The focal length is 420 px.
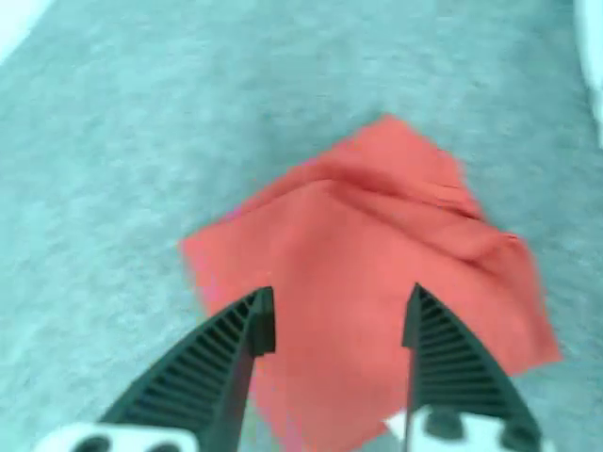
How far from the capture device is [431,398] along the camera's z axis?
0.083 metres

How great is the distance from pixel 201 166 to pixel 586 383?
259 mm

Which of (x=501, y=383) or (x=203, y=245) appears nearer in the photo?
(x=501, y=383)

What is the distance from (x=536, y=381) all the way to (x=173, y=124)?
27.0cm

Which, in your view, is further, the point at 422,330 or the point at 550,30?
the point at 550,30

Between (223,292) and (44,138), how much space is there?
0.172 meters

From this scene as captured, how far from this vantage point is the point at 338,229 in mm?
244

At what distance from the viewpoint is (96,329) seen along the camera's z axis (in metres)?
0.264

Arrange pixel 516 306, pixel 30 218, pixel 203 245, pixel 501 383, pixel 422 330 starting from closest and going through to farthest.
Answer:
pixel 501 383
pixel 422 330
pixel 516 306
pixel 203 245
pixel 30 218

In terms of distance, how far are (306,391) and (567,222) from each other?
0.179m

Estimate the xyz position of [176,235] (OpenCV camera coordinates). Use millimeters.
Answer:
(-79, 6, 273)

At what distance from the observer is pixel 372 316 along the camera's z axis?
0.748 ft

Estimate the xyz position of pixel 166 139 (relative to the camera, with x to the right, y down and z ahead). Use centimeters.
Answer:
(-9.1, -5.9, 28.8)

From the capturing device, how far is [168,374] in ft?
0.307

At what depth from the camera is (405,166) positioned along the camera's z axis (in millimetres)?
227

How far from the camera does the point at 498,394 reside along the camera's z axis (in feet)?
0.271

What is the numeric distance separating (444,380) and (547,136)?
230mm

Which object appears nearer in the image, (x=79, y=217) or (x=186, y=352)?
(x=186, y=352)

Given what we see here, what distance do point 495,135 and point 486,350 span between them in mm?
207

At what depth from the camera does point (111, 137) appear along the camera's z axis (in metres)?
0.293

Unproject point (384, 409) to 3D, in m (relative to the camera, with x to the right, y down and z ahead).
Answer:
(0.043, 0.093, 0.219)

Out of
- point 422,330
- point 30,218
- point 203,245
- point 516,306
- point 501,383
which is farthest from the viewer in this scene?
point 30,218

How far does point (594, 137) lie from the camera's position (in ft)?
0.848
